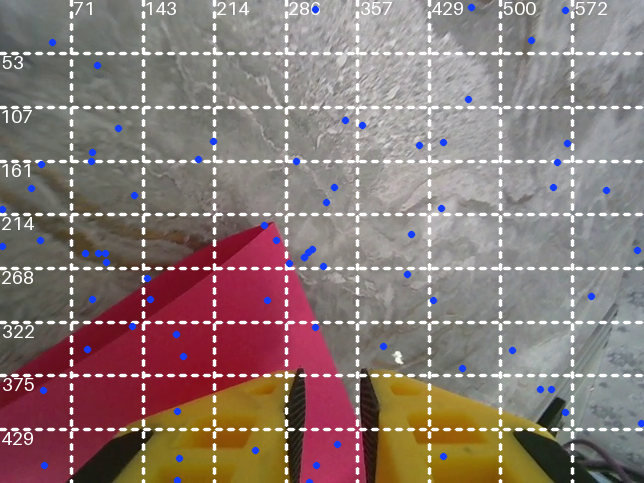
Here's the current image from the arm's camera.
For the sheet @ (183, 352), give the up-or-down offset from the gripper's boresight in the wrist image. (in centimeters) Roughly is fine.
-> up 1 centimetre
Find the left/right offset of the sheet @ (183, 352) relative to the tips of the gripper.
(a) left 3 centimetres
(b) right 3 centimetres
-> a
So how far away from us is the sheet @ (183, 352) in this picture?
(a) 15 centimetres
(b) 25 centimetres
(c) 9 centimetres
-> c
